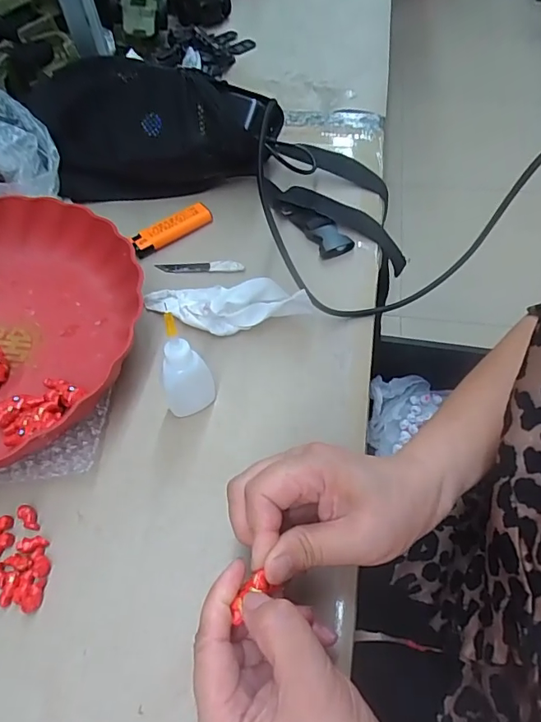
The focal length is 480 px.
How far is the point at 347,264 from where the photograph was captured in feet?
1.414

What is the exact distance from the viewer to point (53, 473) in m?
0.303

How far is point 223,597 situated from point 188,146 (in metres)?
0.390

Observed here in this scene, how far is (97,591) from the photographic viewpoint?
27.9cm

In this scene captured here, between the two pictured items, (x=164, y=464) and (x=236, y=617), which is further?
(x=164, y=464)

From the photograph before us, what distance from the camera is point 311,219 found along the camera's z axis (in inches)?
17.54

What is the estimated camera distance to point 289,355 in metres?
0.372

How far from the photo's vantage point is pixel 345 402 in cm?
34.8

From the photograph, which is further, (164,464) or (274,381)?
(274,381)

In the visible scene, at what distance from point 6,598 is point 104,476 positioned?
0.275 feet

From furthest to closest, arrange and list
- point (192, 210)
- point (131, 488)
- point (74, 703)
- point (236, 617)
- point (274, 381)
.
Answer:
point (192, 210), point (274, 381), point (131, 488), point (74, 703), point (236, 617)

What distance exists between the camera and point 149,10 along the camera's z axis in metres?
0.701

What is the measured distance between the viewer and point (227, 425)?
1.101 feet

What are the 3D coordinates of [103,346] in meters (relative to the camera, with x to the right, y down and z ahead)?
(-0.130, -0.011, 0.373)

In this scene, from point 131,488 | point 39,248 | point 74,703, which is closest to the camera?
point 74,703

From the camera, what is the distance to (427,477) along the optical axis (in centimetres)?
26.4

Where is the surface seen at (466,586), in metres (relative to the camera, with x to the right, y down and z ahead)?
(0.123, 0.142, 0.301)

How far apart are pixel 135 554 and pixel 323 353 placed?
0.636ft

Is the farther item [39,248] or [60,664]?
[39,248]

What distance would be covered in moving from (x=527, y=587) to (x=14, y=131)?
0.494m

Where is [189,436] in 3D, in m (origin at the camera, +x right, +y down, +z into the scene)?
(-0.056, 0.052, 0.331)

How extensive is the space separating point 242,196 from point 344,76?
1.961 ft

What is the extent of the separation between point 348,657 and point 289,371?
187mm
